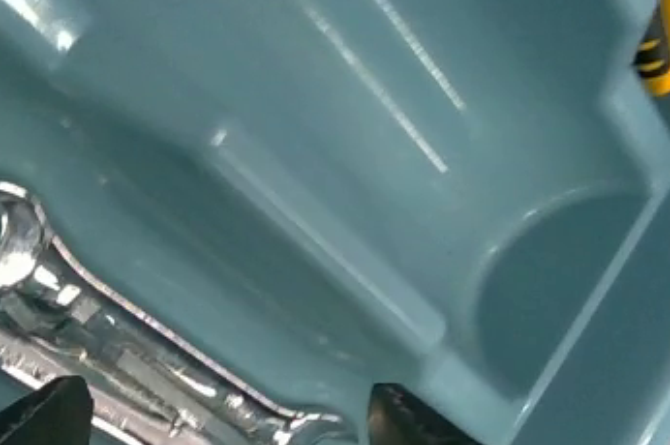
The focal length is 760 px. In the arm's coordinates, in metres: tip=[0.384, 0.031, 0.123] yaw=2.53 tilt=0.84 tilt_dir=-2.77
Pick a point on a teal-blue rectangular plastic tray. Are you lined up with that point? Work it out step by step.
Teal-blue rectangular plastic tray: pixel (285, 49)
Where the gripper would land if lowered straight down: (79, 311)
Offset right in the picture ≈ 0.070 m
Offset up in the picture ≈ 0.078 m
Picture right, in the arm's axes = (cos(yaw), sin(yaw)) = (cos(2.53), sin(2.53)) = (-0.819, 0.574)
Picture up, in the arm's axes = (-sin(yaw), cos(yaw)) = (-0.574, -0.819)
Move = offset right × picture right + offset up × picture up = 0.070 × (-0.819, 0.574) + 0.078 × (-0.574, -0.819) = (-0.102, -0.024) m
Goal = tip + move = (0.384, 0.031) + (-0.102, -0.024) = (0.282, 0.007) m
Length of the move = √((-0.102)² + (-0.024)²) = 0.105 m
Lined up (within 0.02 m)? 0.105 ≥ 0.02, so no
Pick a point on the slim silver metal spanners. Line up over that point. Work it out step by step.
Slim silver metal spanners: pixel (93, 341)
Where the gripper would land if lowered straight down: (79, 311)
Offset right in the picture ≈ 0.005 m
Offset up in the picture ≈ -0.010 m
Picture right, in the arm's axes = (cos(yaw), sin(yaw)) = (cos(2.53), sin(2.53)) = (-0.819, 0.574)
Picture up, in the arm's axes = (-sin(yaw), cos(yaw)) = (-0.574, -0.819)
Move = offset right × picture right + offset up × picture up = 0.005 × (-0.819, 0.574) + (-0.010) × (-0.574, -0.819) = (0.002, 0.011) m
Goal = tip + move = (0.384, 0.031) + (0.002, 0.011) = (0.386, 0.042) m
Length of the move = √(0.002² + 0.011²) = 0.011 m
Lined up already (within 0.02 m)? 0.011 < 0.02, so yes
